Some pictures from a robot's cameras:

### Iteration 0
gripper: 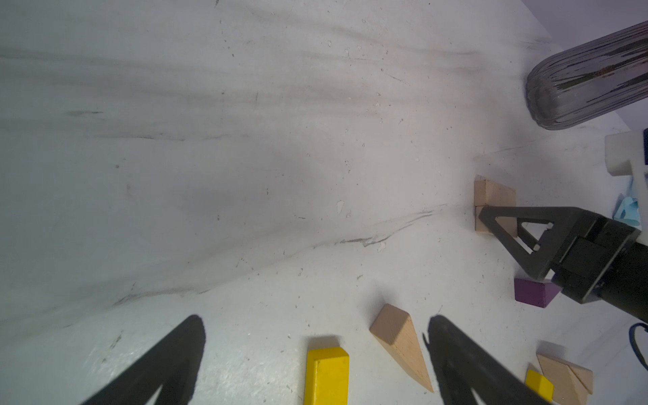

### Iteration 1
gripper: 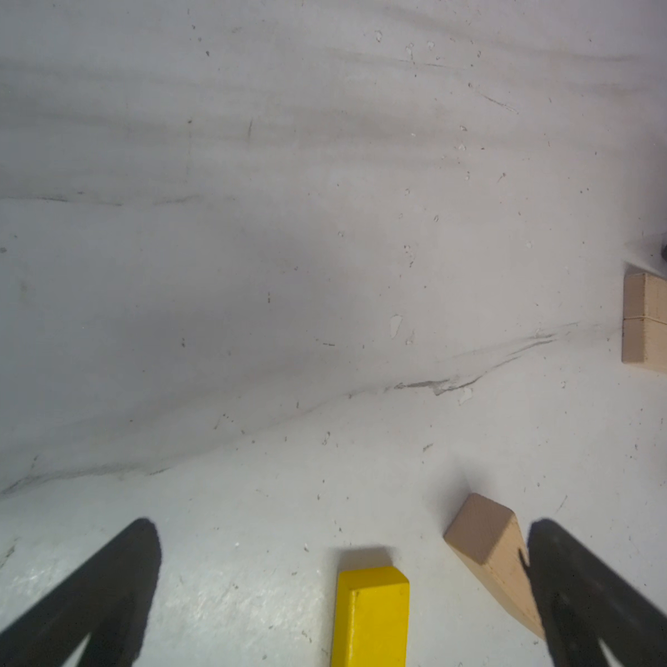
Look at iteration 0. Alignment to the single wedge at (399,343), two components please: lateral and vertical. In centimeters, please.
6.1 centimeters right, 8.3 centimeters down

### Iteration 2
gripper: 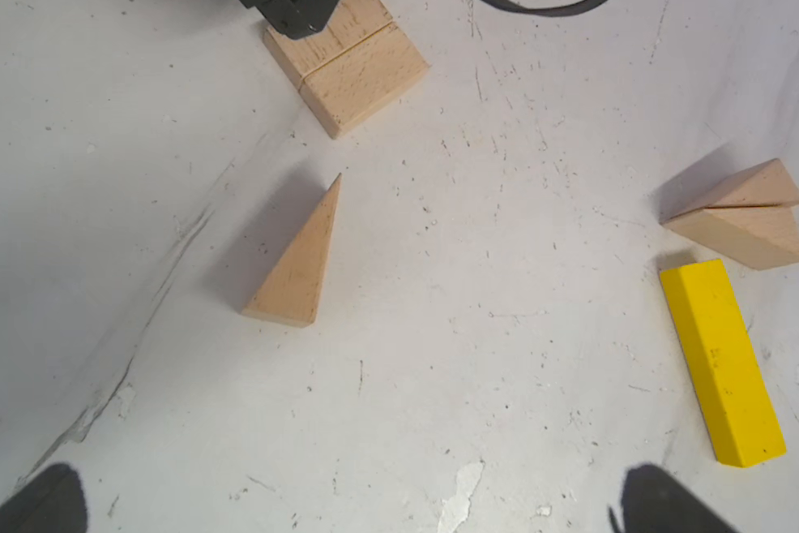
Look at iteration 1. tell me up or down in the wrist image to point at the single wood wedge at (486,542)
Down
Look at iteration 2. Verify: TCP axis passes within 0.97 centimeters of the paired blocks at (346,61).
Nope
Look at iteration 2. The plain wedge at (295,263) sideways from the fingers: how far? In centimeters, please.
2.5 centimeters left
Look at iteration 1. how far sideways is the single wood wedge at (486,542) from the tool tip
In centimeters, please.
6.3 centimeters right
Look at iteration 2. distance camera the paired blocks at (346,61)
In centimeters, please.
About 25.7 centimeters
